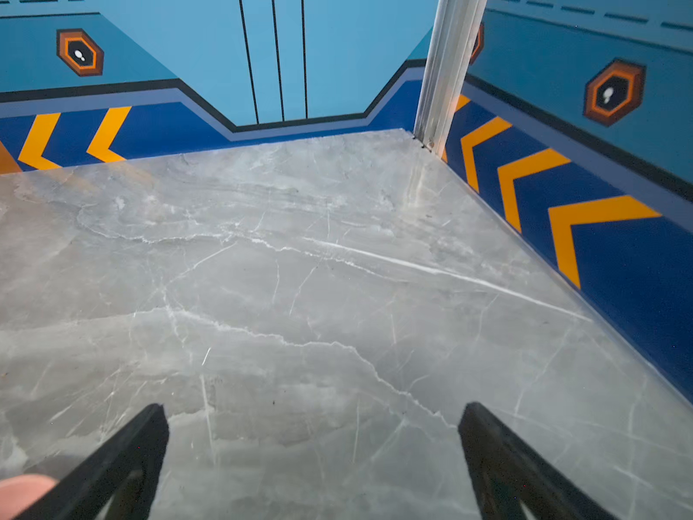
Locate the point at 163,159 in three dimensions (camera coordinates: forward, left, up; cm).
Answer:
(36.4, 24.4, 12.5)

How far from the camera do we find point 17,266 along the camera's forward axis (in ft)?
0.752

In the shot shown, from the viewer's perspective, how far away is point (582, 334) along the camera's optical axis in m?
0.225

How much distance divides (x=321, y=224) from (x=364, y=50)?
0.260 meters

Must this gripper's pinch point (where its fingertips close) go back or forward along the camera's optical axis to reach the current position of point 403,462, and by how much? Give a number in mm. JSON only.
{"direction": "forward", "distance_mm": 67}

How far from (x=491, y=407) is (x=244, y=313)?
173 mm

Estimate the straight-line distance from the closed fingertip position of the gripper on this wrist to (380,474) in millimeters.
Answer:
88

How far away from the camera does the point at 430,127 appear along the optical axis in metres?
0.464

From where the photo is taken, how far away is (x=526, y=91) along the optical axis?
333 mm

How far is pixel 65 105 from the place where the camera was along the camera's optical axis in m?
0.324

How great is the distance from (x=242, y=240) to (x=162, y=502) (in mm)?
184

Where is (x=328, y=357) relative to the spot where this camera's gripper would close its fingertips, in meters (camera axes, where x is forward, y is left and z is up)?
(0.103, 0.004, -0.013)

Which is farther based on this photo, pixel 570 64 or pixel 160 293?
pixel 570 64

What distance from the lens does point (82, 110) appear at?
0.333 meters

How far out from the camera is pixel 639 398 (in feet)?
0.648

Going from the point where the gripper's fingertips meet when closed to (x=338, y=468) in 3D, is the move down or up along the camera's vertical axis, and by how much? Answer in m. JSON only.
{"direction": "down", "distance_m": 0.055}

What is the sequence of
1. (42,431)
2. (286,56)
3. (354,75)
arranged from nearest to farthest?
(42,431)
(286,56)
(354,75)

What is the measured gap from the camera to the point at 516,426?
0.180 metres

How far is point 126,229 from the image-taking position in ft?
0.883

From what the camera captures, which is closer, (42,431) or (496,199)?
(42,431)

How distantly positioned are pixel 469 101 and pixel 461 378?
362mm

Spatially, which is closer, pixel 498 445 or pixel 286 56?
pixel 498 445

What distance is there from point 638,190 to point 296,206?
29.3 centimetres

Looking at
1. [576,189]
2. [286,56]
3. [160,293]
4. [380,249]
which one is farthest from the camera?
[286,56]

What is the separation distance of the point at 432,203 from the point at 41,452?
13.86 inches

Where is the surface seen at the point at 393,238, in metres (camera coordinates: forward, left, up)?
(0.283, -0.043, 0.020)

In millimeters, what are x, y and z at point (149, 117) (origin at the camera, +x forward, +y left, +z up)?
(362, 264, 178)
